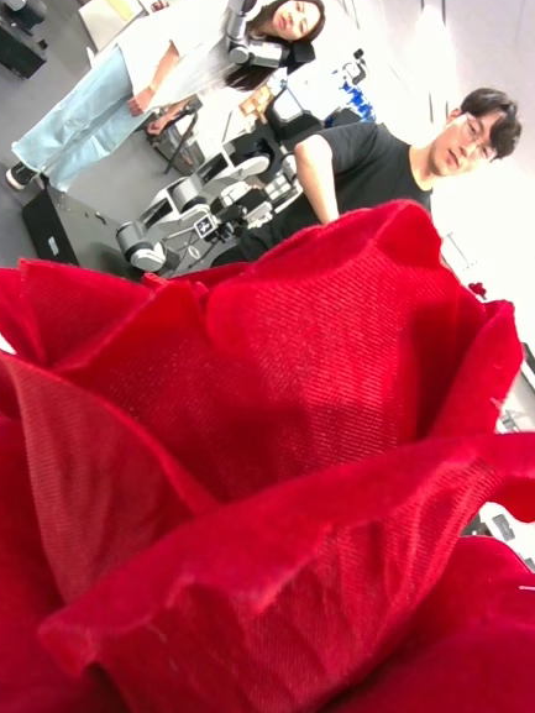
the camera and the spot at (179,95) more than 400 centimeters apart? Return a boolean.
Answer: false
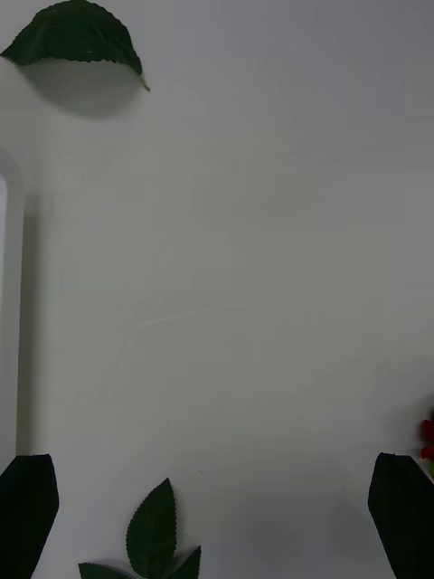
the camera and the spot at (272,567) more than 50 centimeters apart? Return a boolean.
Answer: false
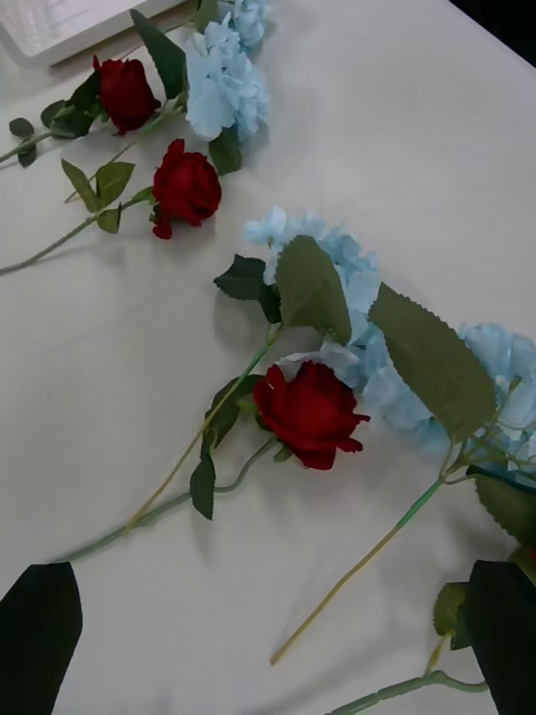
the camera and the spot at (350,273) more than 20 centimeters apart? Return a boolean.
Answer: true
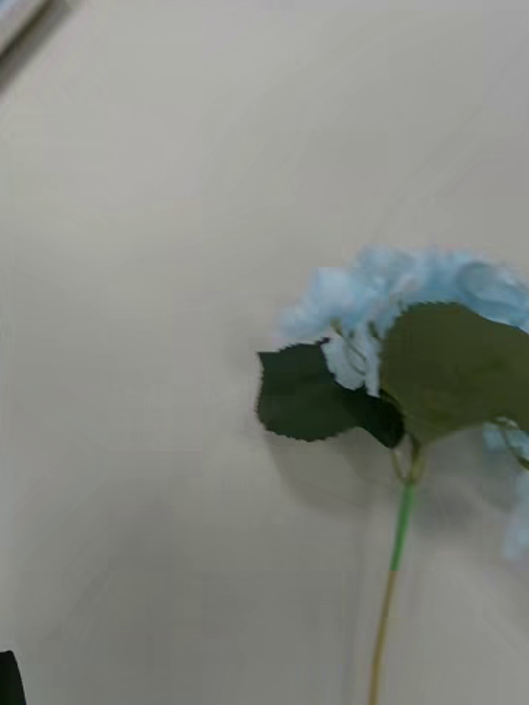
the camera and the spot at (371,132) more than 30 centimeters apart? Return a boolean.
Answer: true
